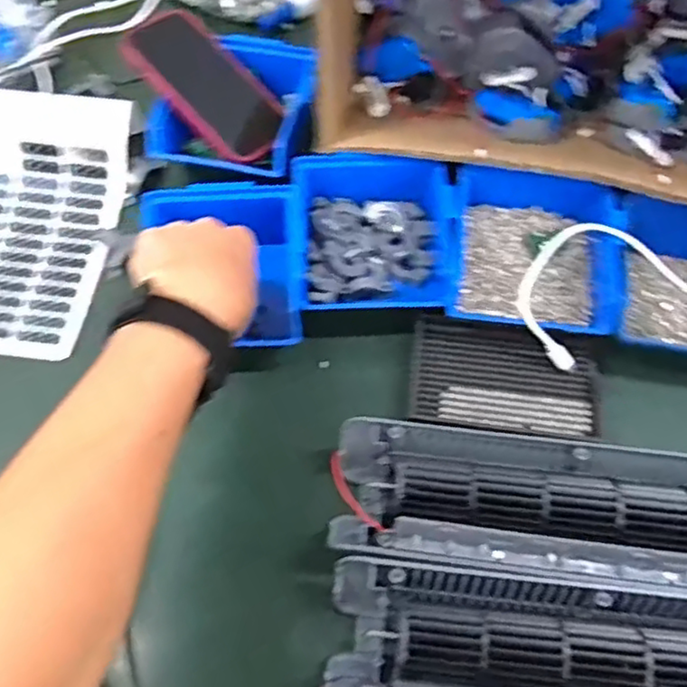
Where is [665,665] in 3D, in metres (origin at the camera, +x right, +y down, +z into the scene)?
(0.177, 0.177, 0.369)

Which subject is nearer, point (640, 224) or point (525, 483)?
point (525, 483)

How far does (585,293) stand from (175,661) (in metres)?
0.395

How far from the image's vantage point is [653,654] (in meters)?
0.371

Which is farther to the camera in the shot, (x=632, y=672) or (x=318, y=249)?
(x=318, y=249)

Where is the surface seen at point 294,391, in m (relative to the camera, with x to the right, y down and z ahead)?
(-0.038, 0.037, 0.516)

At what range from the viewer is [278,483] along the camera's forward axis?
494mm

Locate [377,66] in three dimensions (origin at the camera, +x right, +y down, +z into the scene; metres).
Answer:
(0.028, -0.231, 0.580)

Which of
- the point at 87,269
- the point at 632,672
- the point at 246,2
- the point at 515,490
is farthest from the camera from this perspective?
the point at 246,2

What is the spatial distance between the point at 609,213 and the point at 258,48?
1.089ft

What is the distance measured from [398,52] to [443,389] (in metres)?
0.277

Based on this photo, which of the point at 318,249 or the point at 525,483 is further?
the point at 318,249

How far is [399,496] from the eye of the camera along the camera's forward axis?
42.1 centimetres

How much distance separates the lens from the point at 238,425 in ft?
1.658

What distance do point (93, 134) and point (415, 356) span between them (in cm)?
34.9

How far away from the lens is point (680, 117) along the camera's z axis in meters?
0.557

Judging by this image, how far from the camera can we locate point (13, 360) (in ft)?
1.727

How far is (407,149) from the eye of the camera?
1.788 feet

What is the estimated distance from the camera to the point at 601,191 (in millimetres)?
537

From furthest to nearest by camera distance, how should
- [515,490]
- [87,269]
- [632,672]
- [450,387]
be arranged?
[87,269], [450,387], [515,490], [632,672]

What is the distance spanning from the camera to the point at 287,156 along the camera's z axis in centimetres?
55.8

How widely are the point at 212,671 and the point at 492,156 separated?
16.42 inches

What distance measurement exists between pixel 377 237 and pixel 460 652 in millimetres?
333
